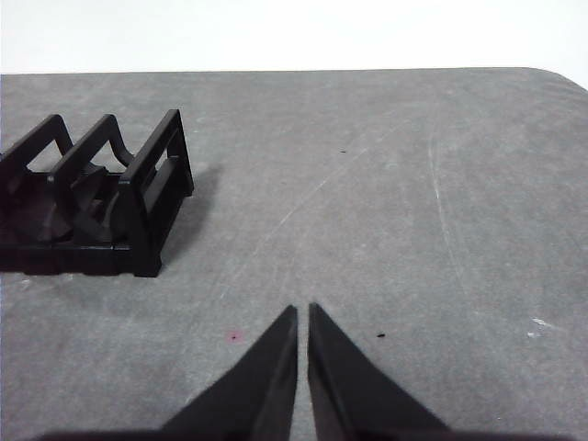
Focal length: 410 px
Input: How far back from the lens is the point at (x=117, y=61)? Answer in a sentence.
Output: The point at (x=117, y=61) is at a depth of 66.5 cm.
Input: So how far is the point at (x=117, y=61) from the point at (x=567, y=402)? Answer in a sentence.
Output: The point at (x=117, y=61) and the point at (x=567, y=402) sit about 71.4 cm from each other.
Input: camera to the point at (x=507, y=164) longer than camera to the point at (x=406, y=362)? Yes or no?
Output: yes
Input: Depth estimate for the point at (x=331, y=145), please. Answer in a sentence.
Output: The distance from the camera to the point at (x=331, y=145) is 45.8 cm.
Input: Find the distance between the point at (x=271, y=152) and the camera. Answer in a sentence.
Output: The point at (x=271, y=152) appears at a camera distance of 44.6 cm.
